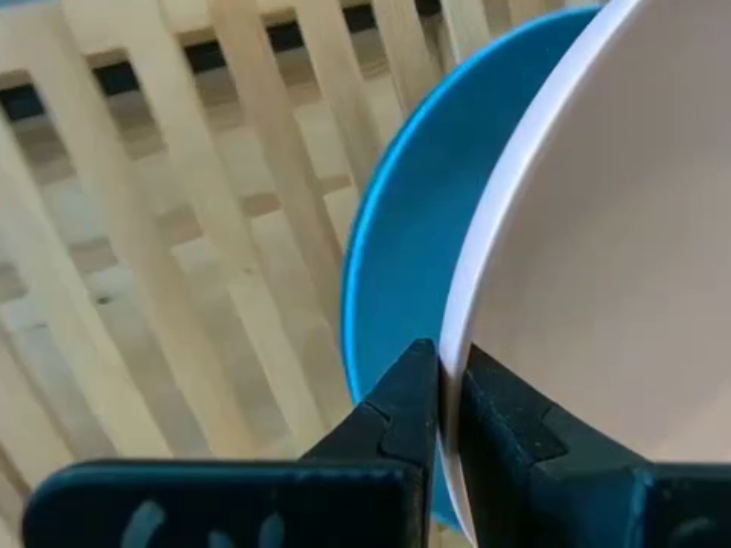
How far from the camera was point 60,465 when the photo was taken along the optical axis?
0.565 ft

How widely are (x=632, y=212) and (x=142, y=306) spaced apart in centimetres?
15.2

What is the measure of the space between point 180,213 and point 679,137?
14.7 cm

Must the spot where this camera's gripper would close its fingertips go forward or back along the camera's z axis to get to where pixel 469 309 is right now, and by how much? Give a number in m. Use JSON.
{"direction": "back", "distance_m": 0.024}

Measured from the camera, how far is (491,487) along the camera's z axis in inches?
2.89

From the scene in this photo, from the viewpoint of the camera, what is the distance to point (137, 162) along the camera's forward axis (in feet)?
0.529

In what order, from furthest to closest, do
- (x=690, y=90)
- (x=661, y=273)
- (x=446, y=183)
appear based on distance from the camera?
(x=446, y=183), (x=661, y=273), (x=690, y=90)

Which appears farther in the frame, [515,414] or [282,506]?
[515,414]

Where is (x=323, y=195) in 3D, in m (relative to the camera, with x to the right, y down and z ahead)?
(-0.015, -0.028, 0.179)

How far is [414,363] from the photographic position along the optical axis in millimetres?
91

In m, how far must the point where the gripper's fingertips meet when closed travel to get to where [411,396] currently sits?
0.035

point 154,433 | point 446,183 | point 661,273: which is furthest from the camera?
point 154,433

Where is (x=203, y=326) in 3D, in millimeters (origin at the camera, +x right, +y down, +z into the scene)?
(-56, 18, 176)

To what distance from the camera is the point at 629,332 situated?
0.137 metres

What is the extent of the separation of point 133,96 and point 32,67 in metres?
0.026

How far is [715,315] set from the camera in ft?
0.488

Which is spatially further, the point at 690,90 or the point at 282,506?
the point at 690,90

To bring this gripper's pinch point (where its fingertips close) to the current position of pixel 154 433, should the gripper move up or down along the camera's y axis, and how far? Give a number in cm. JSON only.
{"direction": "down", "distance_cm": 3.6}

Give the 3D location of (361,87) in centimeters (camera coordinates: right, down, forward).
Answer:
(-0.1, -6.6, 17.5)

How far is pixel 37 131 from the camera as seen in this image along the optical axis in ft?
0.503

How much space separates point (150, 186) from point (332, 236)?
0.062 m

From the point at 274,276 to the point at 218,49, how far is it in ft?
0.252

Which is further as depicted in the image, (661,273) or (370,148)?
(370,148)

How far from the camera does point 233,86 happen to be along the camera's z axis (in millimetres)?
165

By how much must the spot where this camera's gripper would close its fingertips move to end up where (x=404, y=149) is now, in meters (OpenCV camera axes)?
(-0.007, -0.057, 0.037)

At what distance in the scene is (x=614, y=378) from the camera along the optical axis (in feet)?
0.458

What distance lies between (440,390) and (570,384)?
0.061 metres
